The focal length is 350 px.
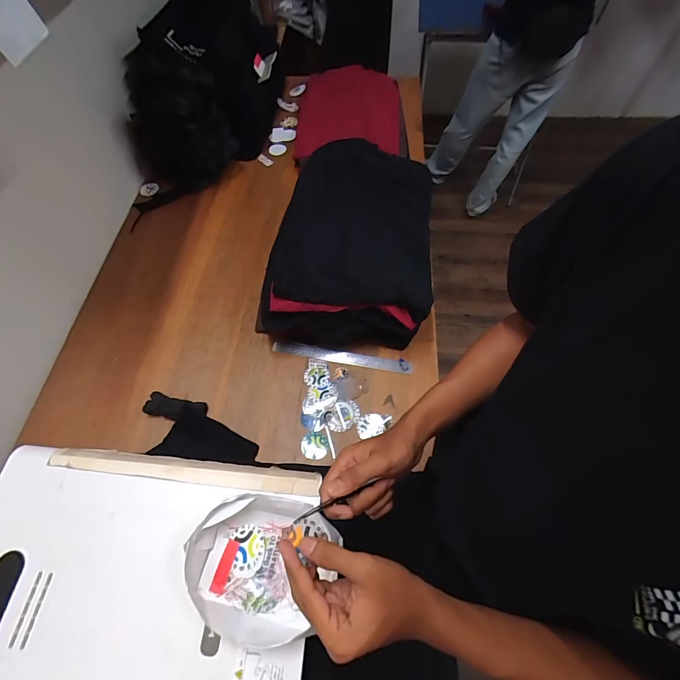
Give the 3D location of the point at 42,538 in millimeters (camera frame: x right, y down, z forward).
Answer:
(-430, 287, 512)

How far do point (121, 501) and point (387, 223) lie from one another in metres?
0.80

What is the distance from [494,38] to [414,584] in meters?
2.06

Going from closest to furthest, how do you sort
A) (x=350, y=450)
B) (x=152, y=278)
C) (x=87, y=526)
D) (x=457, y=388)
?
(x=350, y=450) < (x=457, y=388) < (x=87, y=526) < (x=152, y=278)

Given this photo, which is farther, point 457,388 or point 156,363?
point 156,363

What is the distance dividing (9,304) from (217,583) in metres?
0.75

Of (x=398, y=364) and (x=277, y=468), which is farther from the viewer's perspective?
(x=398, y=364)

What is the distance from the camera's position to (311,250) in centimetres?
85.1

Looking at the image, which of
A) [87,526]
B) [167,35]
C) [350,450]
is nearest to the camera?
[350,450]

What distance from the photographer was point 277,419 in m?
0.76

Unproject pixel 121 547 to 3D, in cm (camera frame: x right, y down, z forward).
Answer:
(-31.5, 29.9, 51.1)

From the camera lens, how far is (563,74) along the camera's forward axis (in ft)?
5.04

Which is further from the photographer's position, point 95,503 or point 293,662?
point 95,503

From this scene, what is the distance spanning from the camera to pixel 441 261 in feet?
6.48

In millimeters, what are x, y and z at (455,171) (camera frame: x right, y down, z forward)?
(718, -1049, 2209)

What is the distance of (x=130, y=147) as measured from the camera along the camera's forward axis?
3.353ft

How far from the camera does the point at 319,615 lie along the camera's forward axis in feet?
0.97

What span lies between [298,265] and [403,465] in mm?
544

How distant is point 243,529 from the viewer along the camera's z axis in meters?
0.51

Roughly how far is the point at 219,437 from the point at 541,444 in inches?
24.12

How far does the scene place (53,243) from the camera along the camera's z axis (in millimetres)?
837

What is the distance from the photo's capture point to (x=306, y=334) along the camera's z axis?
2.603 feet

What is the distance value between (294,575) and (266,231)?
902mm
